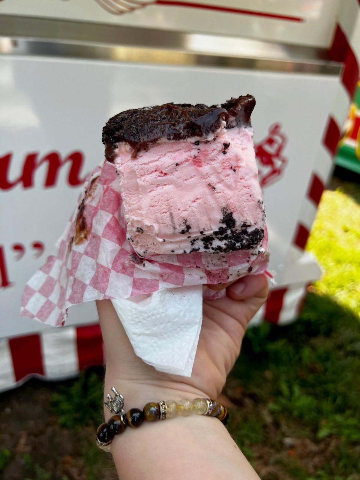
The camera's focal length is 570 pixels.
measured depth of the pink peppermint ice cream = 285 millimeters
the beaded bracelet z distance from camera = 295 millimeters
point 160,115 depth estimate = 281 millimeters
